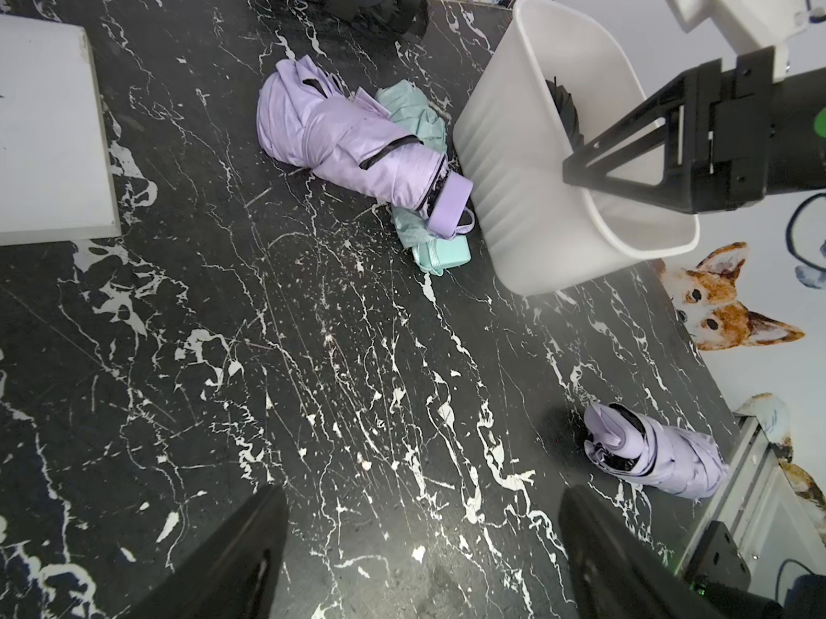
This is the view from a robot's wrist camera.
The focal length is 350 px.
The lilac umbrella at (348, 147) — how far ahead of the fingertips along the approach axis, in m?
0.22 m.
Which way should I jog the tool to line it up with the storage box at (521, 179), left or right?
Right.
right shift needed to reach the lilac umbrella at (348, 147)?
No.
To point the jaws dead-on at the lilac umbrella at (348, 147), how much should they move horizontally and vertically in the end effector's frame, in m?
Left 0.06 m / up 0.07 m.
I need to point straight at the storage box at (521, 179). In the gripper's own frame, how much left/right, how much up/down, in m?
Right 0.08 m / up 0.04 m.
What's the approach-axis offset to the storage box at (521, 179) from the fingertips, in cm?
26 cm.
